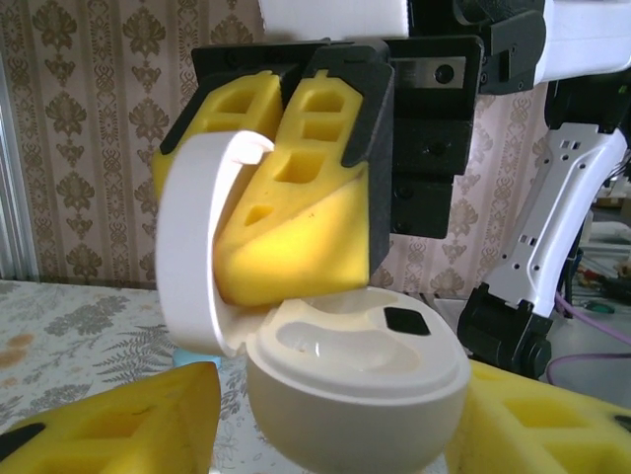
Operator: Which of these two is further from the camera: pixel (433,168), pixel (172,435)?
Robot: pixel (433,168)
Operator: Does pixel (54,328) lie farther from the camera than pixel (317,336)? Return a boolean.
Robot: true
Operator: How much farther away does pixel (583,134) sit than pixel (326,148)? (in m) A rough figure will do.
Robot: 0.29m
